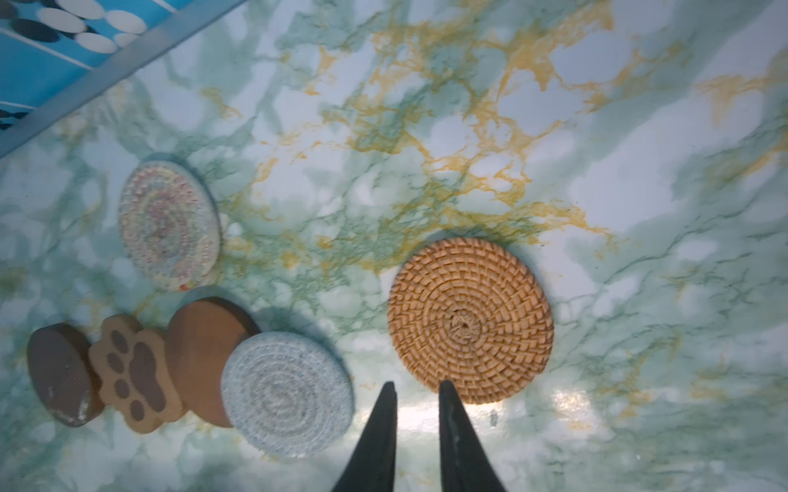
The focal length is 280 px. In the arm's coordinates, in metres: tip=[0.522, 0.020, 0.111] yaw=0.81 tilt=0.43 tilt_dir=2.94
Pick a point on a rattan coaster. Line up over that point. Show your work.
Rattan coaster: at (469, 308)
Going straight down, the gripper lands at: (442, 309)
Gap right in the picture: about 0.017 m
Gap up in the picture: about 0.002 m
Picture right, in the arm's axes = (cos(yaw), sin(yaw)) = (cos(0.81), sin(0.81)) = (0.689, 0.724)
Picture up, in the arm's axes = (-sin(yaw), cos(yaw)) = (-0.724, 0.689)
Move = gap right * picture right + gap up * picture up = 0.017 * (0.689, 0.724) + 0.002 * (-0.724, 0.689) = (0.010, 0.014) m
New position = tip + move = (0.522, 0.020) + (0.010, 0.014) = (0.532, 0.034) m
Length of the move = sqrt(0.010^2 + 0.014^2) = 0.017 m
Lined up before the move (within 0.02 m)? 0.017 < 0.02, so yes
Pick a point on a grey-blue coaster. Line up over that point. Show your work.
Grey-blue coaster: at (285, 385)
Going straight down, the gripper lands at: (442, 309)
Gap right in the picture: about -0.120 m
Gap up in the picture: about -0.067 m
Picture right, in the arm's axes = (cos(yaw), sin(yaw)) = (cos(0.81), sin(0.81)) = (0.689, 0.724)
Picture up, in the arm's axes = (-sin(yaw), cos(yaw)) = (-0.724, 0.689)
Move = gap right * picture right + gap up * picture up = -0.120 * (0.689, 0.724) + (-0.067) * (-0.724, 0.689) = (-0.034, -0.133) m
New position = tip + move = (0.522, 0.020) + (-0.034, -0.133) = (0.488, -0.113) m
Length of the move = sqrt((-0.034)^2 + (-0.133)^2) = 0.137 m
Lined up before the move (within 0.02 m)? 0.137 >= 0.02, so no
